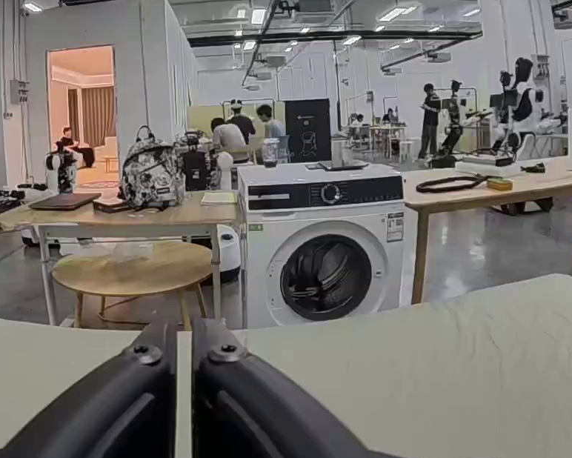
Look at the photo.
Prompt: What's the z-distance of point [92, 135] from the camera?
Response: 6.07 metres

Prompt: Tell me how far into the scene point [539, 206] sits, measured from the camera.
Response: 4.09 metres

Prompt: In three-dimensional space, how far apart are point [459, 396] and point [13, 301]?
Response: 2.48 metres

